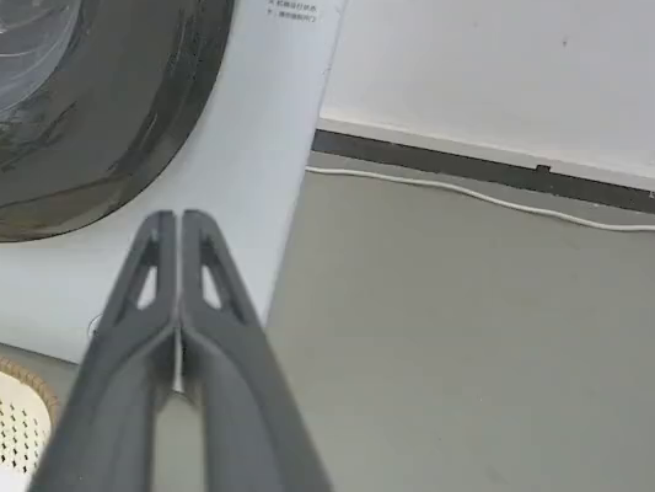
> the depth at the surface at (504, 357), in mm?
819mm
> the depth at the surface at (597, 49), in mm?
914mm
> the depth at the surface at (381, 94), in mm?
945mm
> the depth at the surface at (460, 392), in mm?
762mm
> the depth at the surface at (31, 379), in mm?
469mm
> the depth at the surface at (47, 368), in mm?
612mm
